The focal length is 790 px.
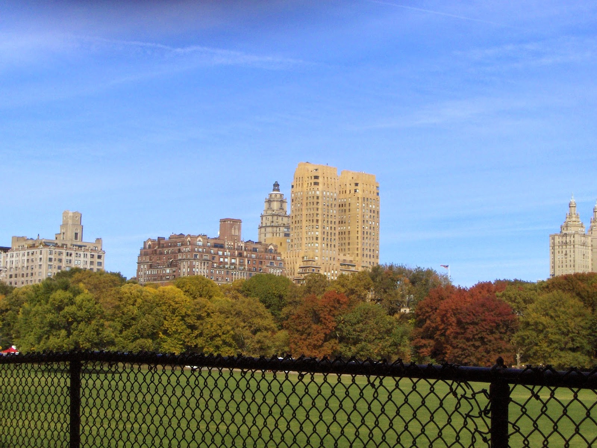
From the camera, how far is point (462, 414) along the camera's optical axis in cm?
541

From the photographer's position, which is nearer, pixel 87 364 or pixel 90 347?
pixel 87 364

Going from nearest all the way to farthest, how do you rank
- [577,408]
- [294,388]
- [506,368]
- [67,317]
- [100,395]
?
[506,368] → [294,388] → [100,395] → [577,408] → [67,317]

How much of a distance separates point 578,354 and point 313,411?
138 ft

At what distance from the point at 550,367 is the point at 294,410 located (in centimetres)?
309

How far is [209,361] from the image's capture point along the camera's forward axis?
21.5 ft

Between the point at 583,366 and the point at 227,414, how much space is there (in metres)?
45.3

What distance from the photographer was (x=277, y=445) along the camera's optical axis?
809 cm

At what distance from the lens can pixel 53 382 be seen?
8.38 m

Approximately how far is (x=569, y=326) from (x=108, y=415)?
5993cm

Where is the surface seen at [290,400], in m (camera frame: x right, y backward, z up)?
(-0.50, -49.38, -11.09)

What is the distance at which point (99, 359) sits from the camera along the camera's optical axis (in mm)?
7465

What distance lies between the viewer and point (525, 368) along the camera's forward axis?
15.3 ft

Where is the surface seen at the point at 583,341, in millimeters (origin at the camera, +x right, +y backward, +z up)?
(28888, -79688, -11846)

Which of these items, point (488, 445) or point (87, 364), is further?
point (87, 364)

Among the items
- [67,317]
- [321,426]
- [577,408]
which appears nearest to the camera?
[321,426]

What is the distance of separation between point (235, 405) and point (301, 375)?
137ft

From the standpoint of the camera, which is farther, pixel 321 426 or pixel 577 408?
pixel 577 408

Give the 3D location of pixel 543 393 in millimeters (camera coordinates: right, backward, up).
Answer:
(13249, -42625, -9187)

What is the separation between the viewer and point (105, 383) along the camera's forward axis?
149 ft

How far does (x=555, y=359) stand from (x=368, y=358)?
78.9m

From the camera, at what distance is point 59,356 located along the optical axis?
26.4 ft

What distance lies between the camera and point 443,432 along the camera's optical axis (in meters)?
42.8
